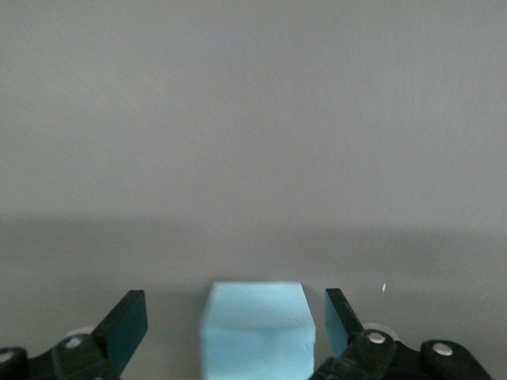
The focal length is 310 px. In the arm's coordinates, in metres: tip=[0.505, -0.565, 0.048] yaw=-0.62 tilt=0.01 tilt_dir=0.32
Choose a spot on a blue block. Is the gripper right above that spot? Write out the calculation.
Blue block: at (258, 328)
Spot straight below the gripper: (241, 273)
Error right in the picture ≈ 0.012 m
Error up in the picture ≈ -0.011 m
Picture right, in the arm's axes = (cos(yaw), sin(yaw)) = (cos(-0.62), sin(-0.62)) = (0.814, -0.581)
Picture up, in the arm's axes = (-sin(yaw), cos(yaw)) = (0.581, 0.814)
Move = error right · picture right + error up · picture up = 0.012 · (0.814, -0.581) + (-0.011) · (0.581, 0.814) = (0.003, -0.016) m
New position = tip + move = (0.505, -0.565) + (0.003, -0.016) = (0.508, -0.581) m
Distance to move = √(0.003² + (-0.016)²) = 0.016 m
Lined up (within 0.02 m)? 0.016 < 0.02, so yes
